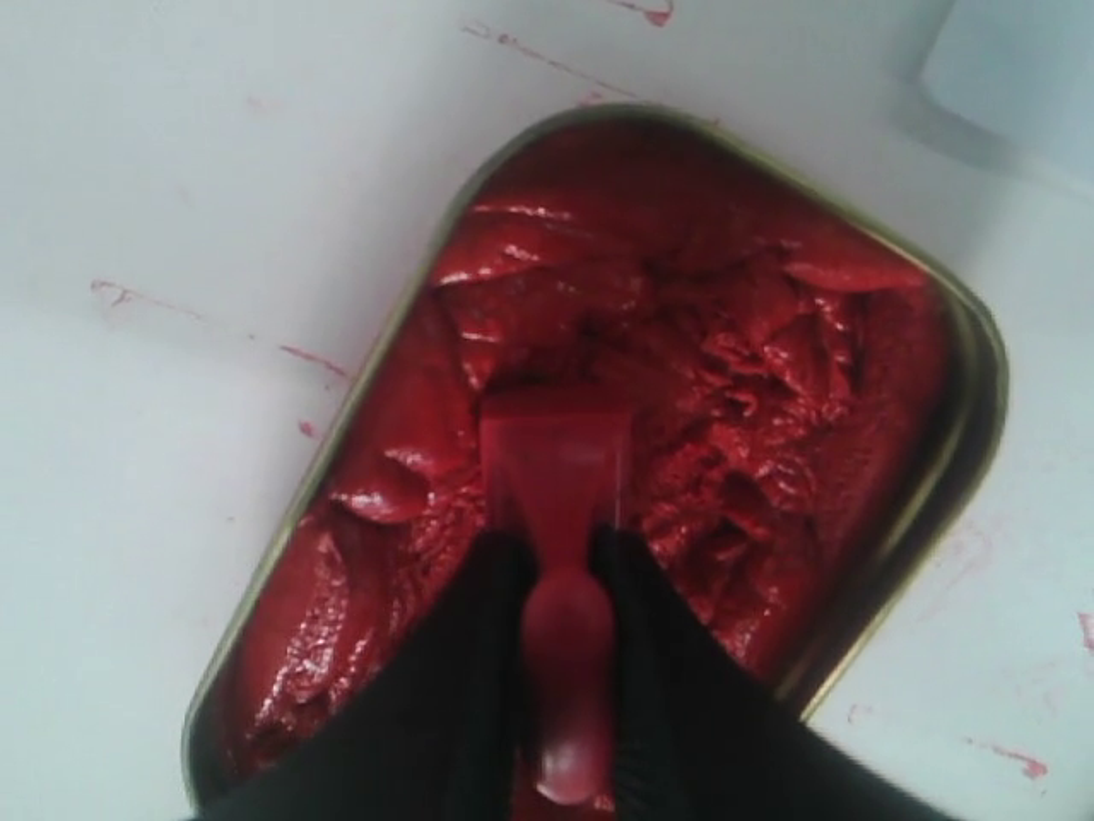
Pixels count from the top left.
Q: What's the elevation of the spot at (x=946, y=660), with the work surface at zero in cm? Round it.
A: 0 cm
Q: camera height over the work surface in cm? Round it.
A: 12 cm
